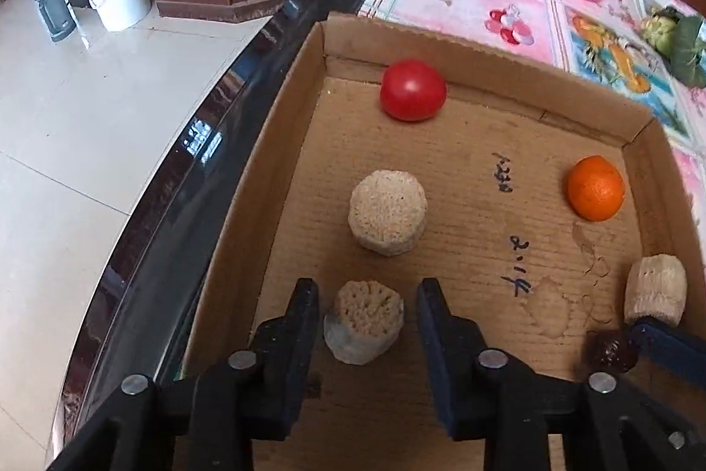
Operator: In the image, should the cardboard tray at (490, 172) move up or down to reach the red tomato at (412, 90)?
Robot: Up
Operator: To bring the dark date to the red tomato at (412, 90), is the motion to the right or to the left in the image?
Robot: Left
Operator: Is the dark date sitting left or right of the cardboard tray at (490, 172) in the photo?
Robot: Right
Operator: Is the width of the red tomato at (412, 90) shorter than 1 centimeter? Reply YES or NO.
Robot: NO
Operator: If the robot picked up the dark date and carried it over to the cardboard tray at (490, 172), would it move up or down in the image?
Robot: Up
